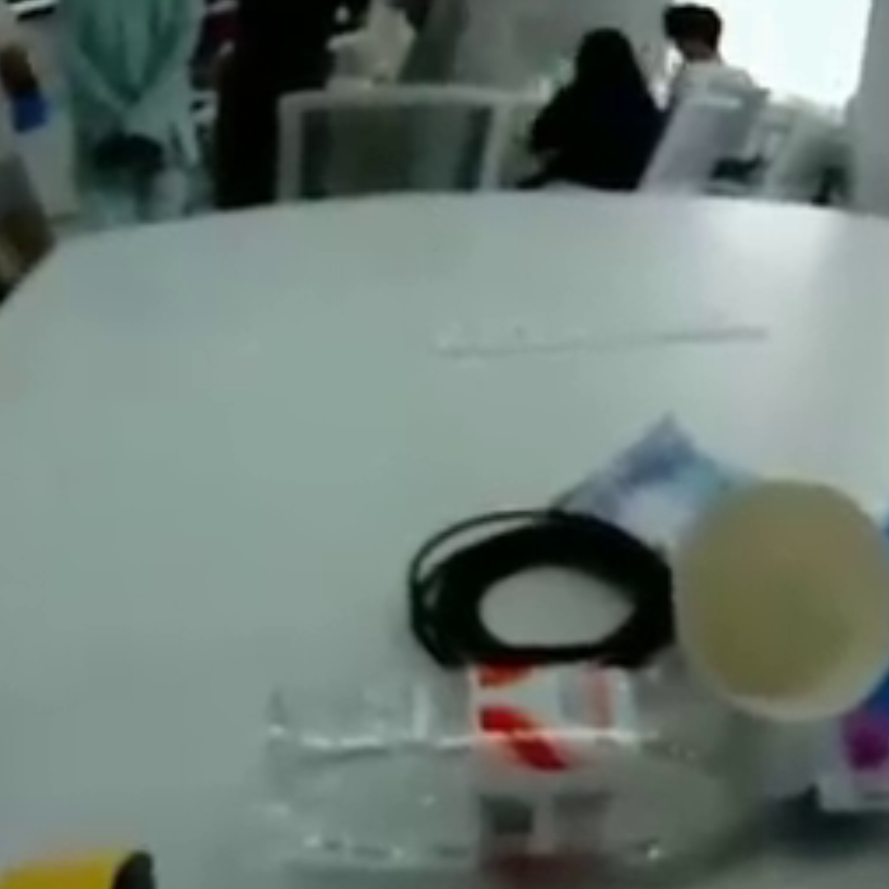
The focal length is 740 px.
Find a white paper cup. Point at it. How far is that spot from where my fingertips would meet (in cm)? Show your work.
Where the fingertips would meet: pixel (545, 836), depth ≈ 12.4 cm
White paper cup: pixel (782, 600), depth ≈ 20.8 cm
Ahead = object depth − fingertip depth = 20.8 − 12.4 = 8.4 cm
Right of the fingertips ≈ 6.7 cm
Down from the fingertips ≈ -3.6 cm
Total distance = √(ahead² + right² + down²) = √(8.4² + 6.7² + (-3.6)²) = 11.3 cm
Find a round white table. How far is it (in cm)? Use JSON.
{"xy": [218, 425], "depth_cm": 42.7}
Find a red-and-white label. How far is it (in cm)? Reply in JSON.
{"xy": [484, 771], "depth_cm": 19.5}
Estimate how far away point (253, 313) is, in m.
0.58
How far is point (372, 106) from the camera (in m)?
1.11
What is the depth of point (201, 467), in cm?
38.7
